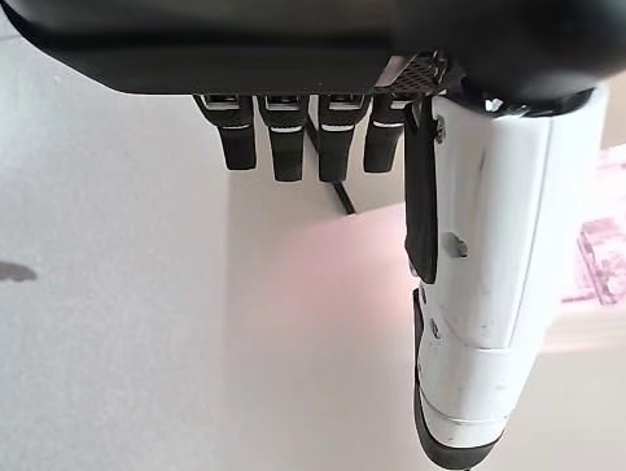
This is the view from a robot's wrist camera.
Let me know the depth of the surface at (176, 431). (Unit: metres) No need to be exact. 0.43
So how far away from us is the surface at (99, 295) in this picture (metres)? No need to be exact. 0.39
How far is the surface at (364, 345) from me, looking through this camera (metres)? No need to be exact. 0.73
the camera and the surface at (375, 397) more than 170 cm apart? No
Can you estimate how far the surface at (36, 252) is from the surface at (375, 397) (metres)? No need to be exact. 0.56
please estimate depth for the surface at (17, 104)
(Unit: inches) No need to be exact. 15
